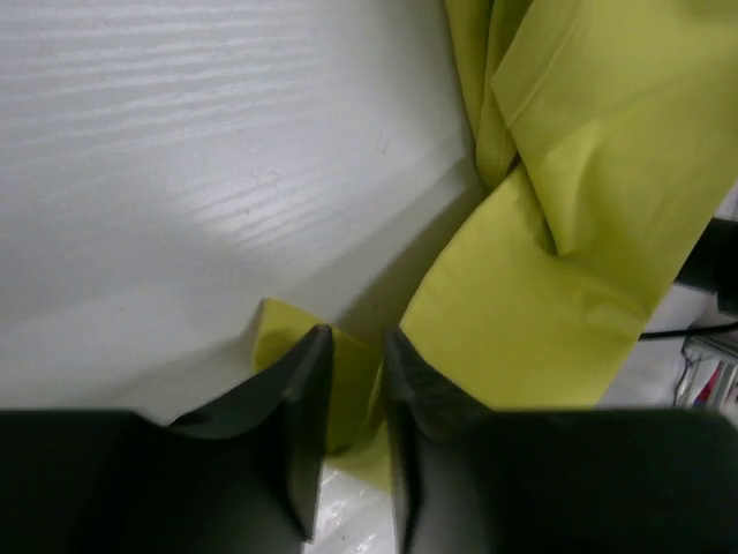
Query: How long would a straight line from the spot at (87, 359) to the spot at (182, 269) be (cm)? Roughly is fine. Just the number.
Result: 4
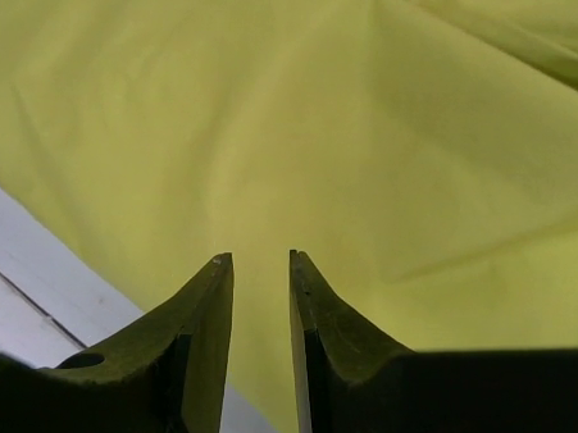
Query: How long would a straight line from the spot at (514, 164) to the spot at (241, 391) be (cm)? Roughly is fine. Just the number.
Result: 16
